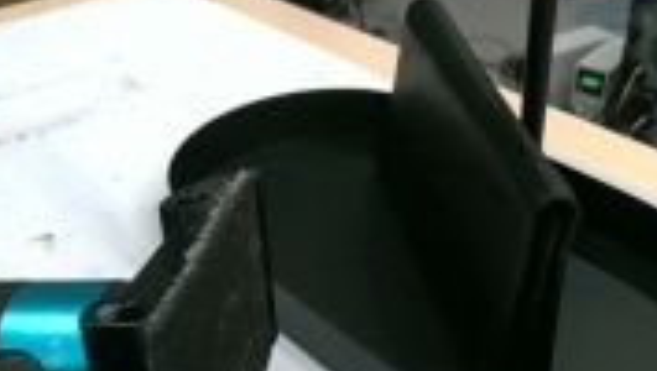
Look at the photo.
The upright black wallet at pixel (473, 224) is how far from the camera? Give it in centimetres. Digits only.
30.5
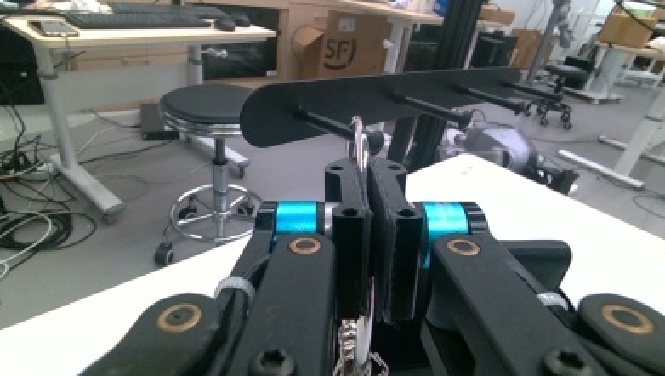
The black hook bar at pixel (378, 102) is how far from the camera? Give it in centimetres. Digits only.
18.3
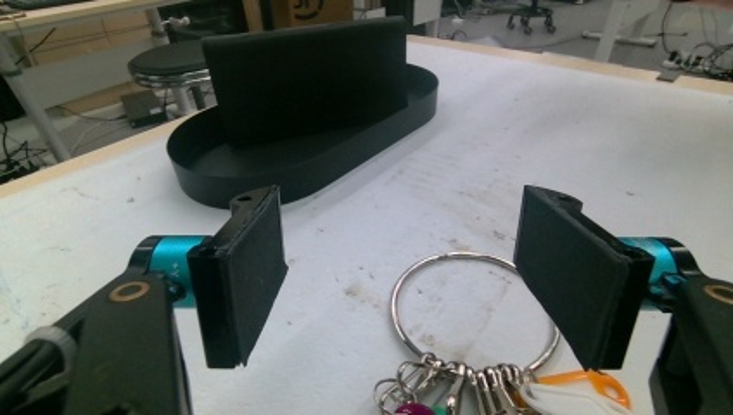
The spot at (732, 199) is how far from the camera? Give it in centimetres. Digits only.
27.2
